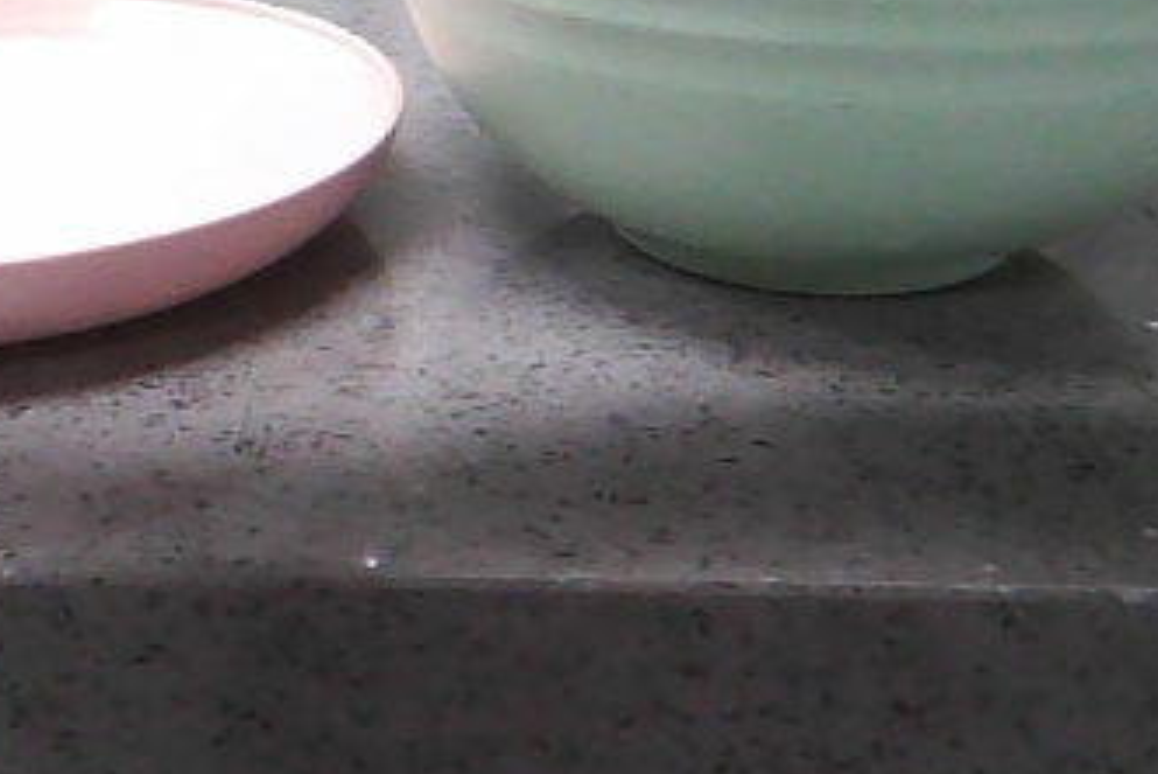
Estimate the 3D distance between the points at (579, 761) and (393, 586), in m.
0.041
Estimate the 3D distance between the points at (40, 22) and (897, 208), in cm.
25.2
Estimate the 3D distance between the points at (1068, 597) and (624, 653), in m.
0.065
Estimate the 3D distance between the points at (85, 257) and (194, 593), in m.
0.067
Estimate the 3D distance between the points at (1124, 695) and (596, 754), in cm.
7.8
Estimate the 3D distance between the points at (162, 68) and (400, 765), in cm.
24.0
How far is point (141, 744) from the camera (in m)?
0.263
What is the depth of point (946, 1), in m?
0.264
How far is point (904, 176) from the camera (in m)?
0.284
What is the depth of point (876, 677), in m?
0.255
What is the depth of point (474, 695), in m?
0.258
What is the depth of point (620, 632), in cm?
25.2
